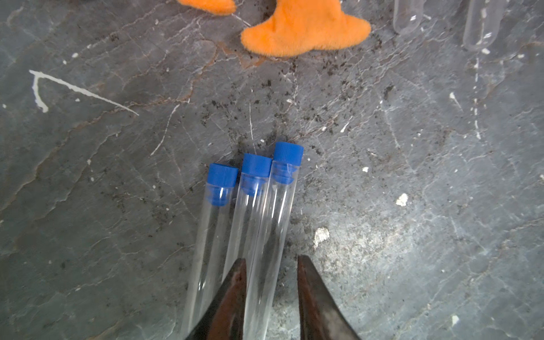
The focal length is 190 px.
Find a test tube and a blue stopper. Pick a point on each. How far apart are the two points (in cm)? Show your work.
Test tube: at (210, 244), depth: about 11.2 cm
Blue stopper: at (255, 165), depth: about 10.2 cm
Offset across the image: about 5.2 cm
Depth offset = 11.2 - 10.2 = 1.0 cm
Distance = sqrt(offset across the image^2 + depth offset^2) = sqrt(5.2^2 + 1.0^2) = 5.3 cm
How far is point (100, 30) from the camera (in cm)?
11.5
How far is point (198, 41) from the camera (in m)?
0.114
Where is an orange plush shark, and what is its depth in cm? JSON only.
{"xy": [306, 25], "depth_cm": 9.5}
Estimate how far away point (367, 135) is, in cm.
11.3
